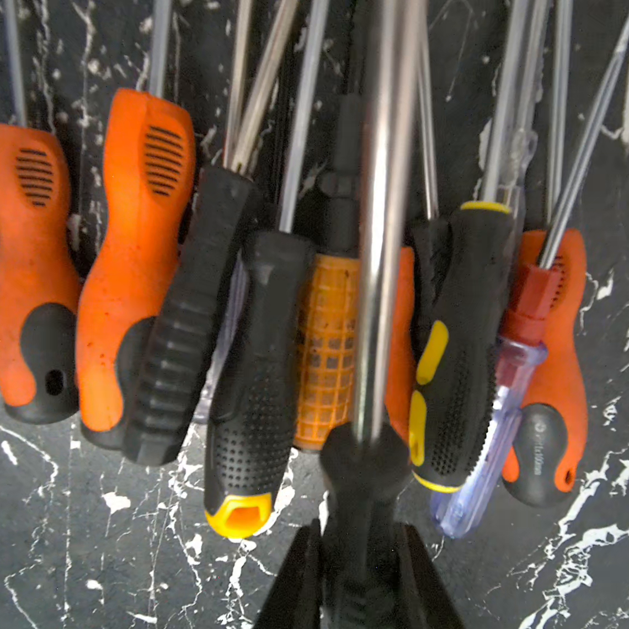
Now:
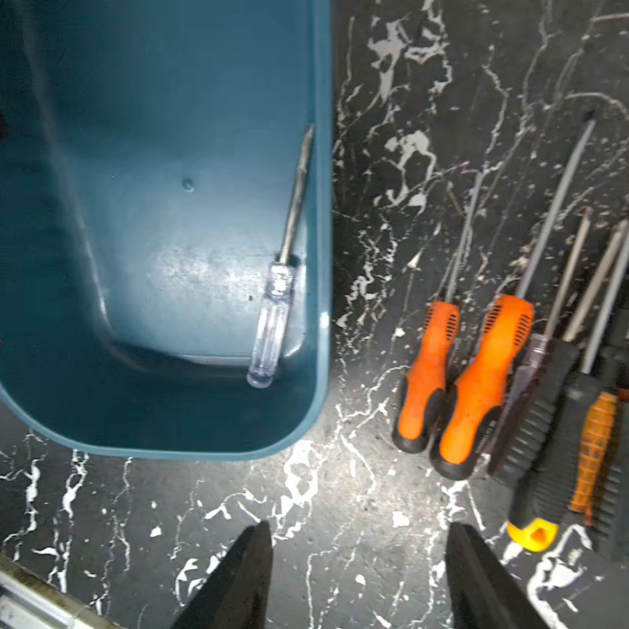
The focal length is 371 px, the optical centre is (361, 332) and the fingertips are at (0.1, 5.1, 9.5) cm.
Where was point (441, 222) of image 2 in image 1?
out of view
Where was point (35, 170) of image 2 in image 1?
out of view
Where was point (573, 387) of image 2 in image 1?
[258, 260]
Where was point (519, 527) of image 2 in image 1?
[211, 513]
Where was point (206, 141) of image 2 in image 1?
out of view
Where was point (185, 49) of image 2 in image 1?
out of view
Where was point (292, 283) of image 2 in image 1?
out of view
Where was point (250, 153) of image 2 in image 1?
out of view
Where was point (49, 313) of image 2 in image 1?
out of view
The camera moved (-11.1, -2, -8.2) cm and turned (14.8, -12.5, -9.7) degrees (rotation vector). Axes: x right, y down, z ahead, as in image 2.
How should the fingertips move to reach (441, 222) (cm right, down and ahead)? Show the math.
Same point in image 1: out of view, so can't triangulate
Estimated depth ≈ 21.8 cm
Right of the camera ≈ 4.7 cm
Down from the camera ≈ -6.1 cm
From the fingertips = (right, down, depth) - fingertips = (4.7, -6.1, 21.8) - (0.1, 5.1, 9.5) = (4.6, -11.2, 12.3) cm
If I closed now, would that point be between the fingertips? no
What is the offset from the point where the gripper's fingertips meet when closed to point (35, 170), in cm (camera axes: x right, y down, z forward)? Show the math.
Same point in image 1: out of view, so can't triangulate
Estimated depth ≈ 19.0 cm
Right of the camera ≈ -16.8 cm
Down from the camera ≈ -7.8 cm
From the fingertips = (right, down, depth) - fingertips = (-16.8, -7.8, 19.0) - (0.1, 5.1, 9.5) = (-16.9, -12.9, 9.5) cm
If I closed now, would that point be between the fingertips? no
